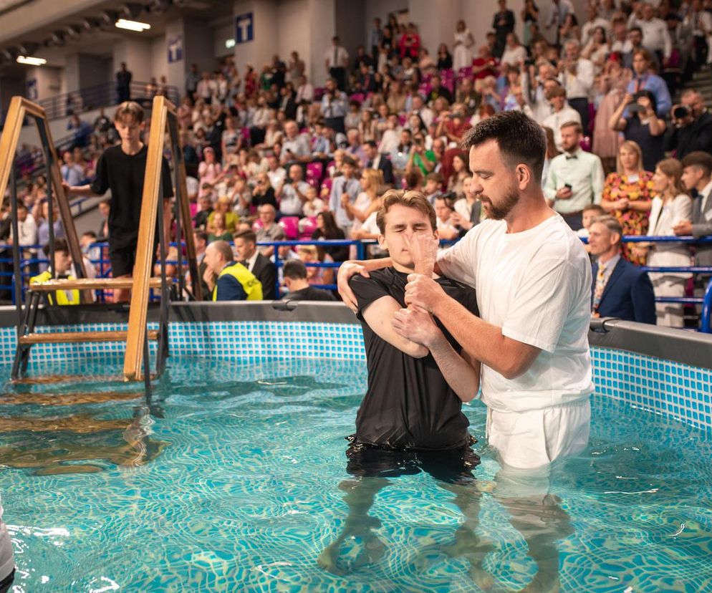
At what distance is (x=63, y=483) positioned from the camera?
9.68 feet

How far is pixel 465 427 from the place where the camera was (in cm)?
250

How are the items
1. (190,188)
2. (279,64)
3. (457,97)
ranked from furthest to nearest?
(279,64) > (190,188) > (457,97)

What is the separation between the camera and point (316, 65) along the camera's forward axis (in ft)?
56.9

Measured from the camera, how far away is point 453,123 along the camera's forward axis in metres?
9.42

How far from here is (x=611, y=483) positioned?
2.83m

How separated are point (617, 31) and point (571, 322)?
27.4 ft

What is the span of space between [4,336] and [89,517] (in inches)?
145

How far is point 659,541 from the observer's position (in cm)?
231

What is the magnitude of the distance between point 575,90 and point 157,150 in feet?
19.7

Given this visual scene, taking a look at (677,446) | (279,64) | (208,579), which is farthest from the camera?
(279,64)

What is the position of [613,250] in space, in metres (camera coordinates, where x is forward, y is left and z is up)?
(4.99, -1.73, 0.31)

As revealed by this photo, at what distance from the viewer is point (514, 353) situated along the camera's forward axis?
81.0 inches

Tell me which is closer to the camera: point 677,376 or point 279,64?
point 677,376

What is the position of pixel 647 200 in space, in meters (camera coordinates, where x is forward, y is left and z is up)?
(6.22, -2.45, 0.81)

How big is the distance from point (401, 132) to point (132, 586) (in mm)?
8897

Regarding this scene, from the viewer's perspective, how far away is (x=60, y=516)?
260 centimetres

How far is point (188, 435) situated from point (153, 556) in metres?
1.42

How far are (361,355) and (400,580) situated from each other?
3511 mm

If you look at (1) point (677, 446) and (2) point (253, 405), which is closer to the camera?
(1) point (677, 446)

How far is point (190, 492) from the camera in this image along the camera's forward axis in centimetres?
285

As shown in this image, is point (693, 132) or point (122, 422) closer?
point (122, 422)

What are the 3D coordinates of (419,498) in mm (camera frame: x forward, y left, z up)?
(2504, -214, -684)
